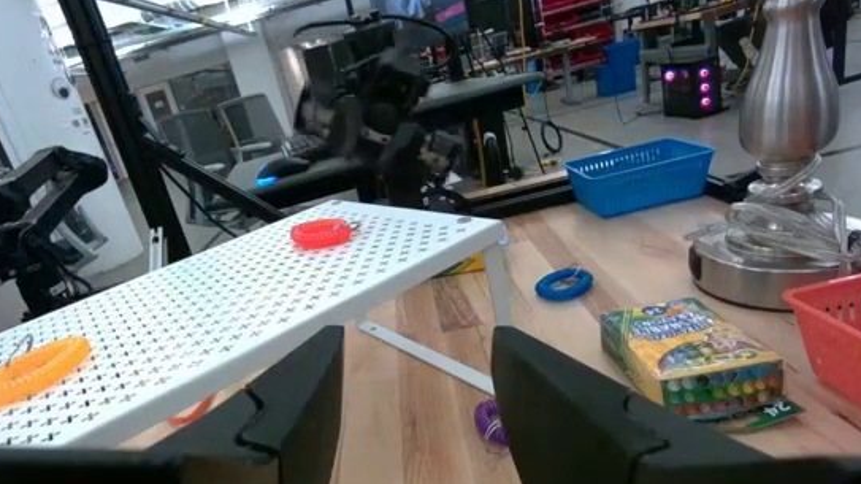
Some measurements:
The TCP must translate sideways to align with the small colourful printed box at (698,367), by 18.9 centimeters to the right.
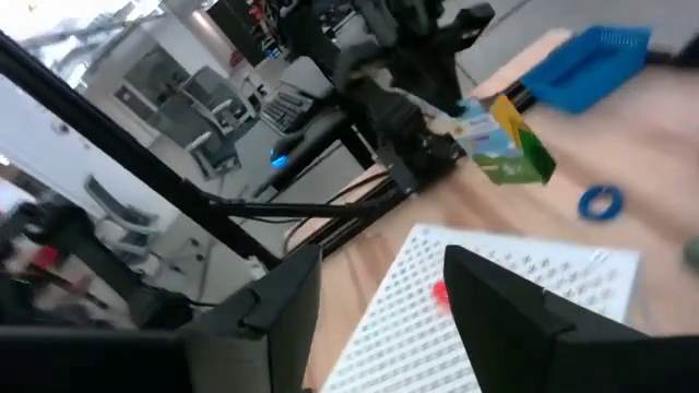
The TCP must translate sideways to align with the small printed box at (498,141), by 13.8 centimeters to the right.
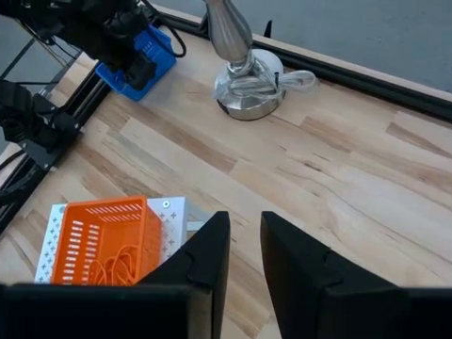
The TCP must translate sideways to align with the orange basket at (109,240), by 14.6 centimeters to the left.
